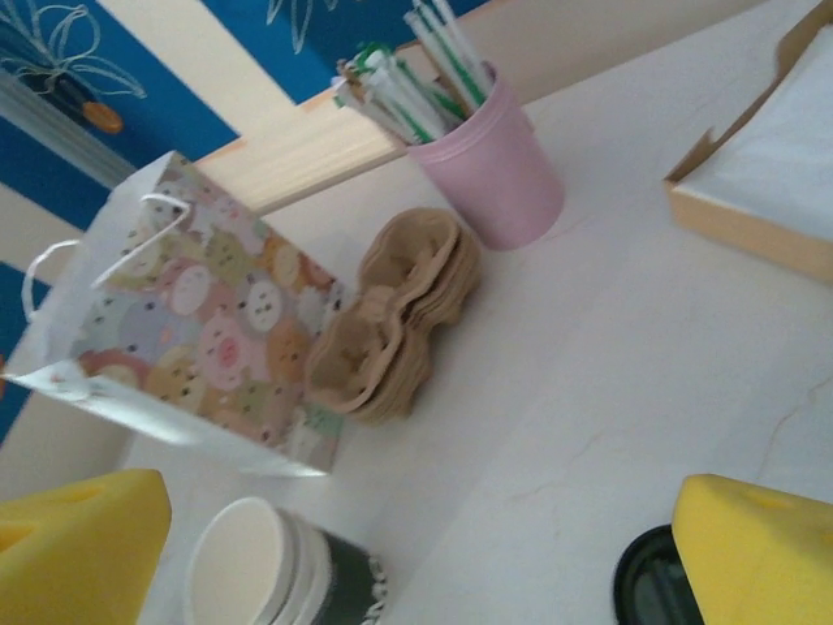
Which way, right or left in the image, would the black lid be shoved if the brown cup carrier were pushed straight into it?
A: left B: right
B
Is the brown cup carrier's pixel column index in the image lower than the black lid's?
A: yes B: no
A
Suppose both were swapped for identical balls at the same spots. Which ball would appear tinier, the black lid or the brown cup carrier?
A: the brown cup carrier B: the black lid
A
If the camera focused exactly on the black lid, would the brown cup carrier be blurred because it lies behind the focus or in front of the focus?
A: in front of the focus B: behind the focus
B
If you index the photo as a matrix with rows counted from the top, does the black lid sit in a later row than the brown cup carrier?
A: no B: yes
B
